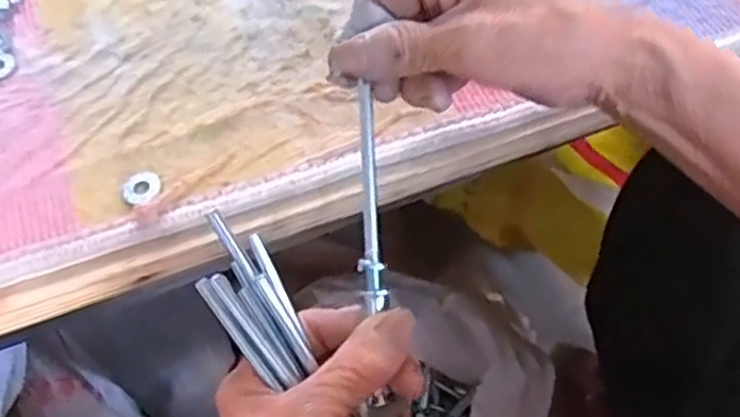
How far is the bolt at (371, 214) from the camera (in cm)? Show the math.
Edges: (357, 85), (377, 313)
Real size ≈ 10.0 cm
Size in pixels = √((377 - 357)² + (313 - 85)²) = 229 px
Focal length ≈ 700 px
Depth = focal length × real size / size in pixels = 700 × 10.0 / 229 = 30.6 cm
